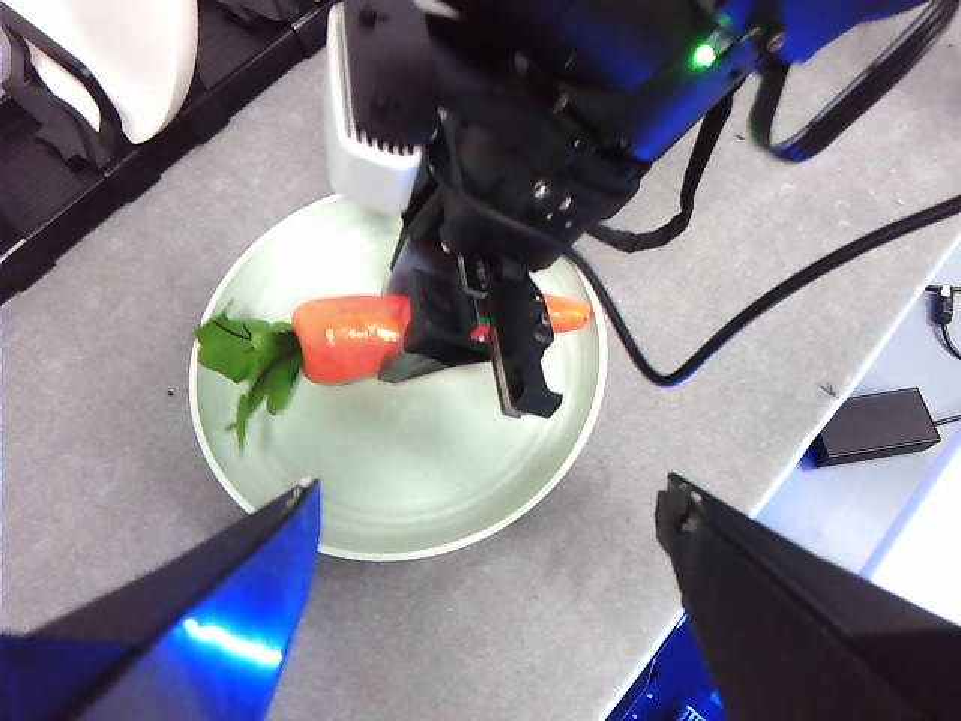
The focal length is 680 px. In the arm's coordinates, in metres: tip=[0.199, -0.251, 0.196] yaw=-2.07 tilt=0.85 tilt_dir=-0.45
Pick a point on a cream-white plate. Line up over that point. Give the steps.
Cream-white plate: at (137, 62)
Where the gripper would land: (520, 626)
Error right in the image ≈ -0.201 m
Error up in the image ≈ 0.288 m
Image right, in the arm's axes = (cos(yaw), sin(yaw)) = (cos(-2.07), sin(-2.07)) = (-0.479, -0.878)
Image up, in the arm's axes = (-sin(yaw), cos(yaw)) = (0.878, -0.479)
Move = error right × image right + error up × image up = -0.201 × (-0.479, -0.878) + 0.288 × (0.878, -0.479) = (0.349, 0.039) m
Target = tip + move = (0.199, -0.251) + (0.349, 0.039) = (0.548, -0.212) m
Distance to move = √(0.349² + 0.039²) = 0.351 m
Lined up already (within 0.02 m)? 0.351 ≥ 0.02, so no
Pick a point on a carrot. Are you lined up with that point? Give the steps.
Carrot: at (349, 335)
Where the gripper would land: (520, 626)
Error right in the image ≈ -0.068 m
Error up in the image ≈ 0.111 m
Image right, in the arm's axes = (cos(yaw), sin(yaw)) = (cos(-2.07), sin(-2.07)) = (-0.479, -0.878)
Image up, in the arm's axes = (-sin(yaw), cos(yaw)) = (0.878, -0.479)
Move = error right × image right + error up × image up = -0.068 × (-0.479, -0.878) + 0.111 × (0.878, -0.479) = (0.130, 0.007) m
Target = tip + move = (0.199, -0.251) + (0.130, 0.007) = (0.329, -0.244) m
Distance to move = √(0.130² + 0.007²) = 0.130 m
Lined up (within 0.02 m)? 0.130 ≥ 0.02, so no
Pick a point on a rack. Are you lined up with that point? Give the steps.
Rack: at (90, 167)
Where the gripper would land: (520, 626)
Error right in the image ≈ -0.242 m
Error up in the image ≈ 0.251 m
Image right, in the arm's axes = (cos(yaw), sin(yaw)) = (cos(-2.07), sin(-2.07)) = (-0.479, -0.878)
Image up, in the arm's axes = (-sin(yaw), cos(yaw)) = (0.878, -0.479)
Move = error right × image right + error up × image up = -0.242 × (-0.479, -0.878) + 0.251 × (0.878, -0.479) = (0.336, 0.092) m
Target = tip + move = (0.199, -0.251) + (0.336, 0.092) = (0.535, -0.159) m
Distance to move = √(0.336² + 0.092²) = 0.348 m
Lined up (within 0.02 m)? 0.348 ≥ 0.02, so no
